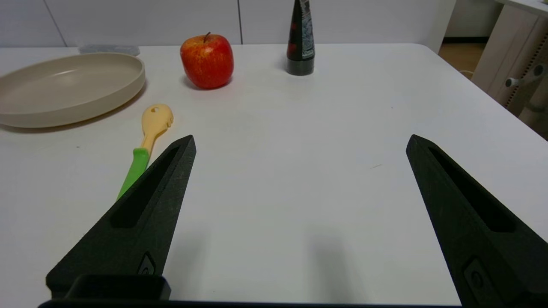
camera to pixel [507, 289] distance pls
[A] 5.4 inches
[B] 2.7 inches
[B]

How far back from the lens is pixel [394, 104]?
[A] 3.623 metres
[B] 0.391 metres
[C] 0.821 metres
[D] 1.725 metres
[B]

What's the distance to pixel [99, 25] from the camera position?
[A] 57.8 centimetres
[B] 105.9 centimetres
[A]

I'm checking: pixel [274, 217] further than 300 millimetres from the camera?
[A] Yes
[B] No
[B]

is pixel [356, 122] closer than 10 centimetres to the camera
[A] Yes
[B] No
[B]

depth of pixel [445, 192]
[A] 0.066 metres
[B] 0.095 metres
[B]

